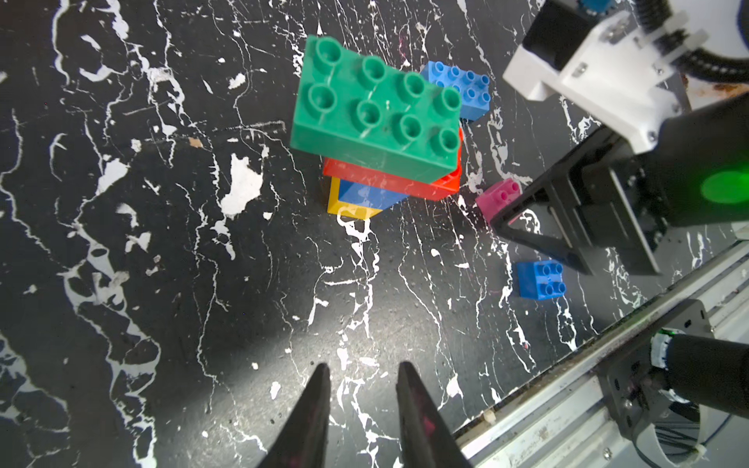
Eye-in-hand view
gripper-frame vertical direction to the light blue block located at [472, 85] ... up
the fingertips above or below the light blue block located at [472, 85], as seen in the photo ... below
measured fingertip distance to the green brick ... 9 cm
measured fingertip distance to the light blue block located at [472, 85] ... 25 cm
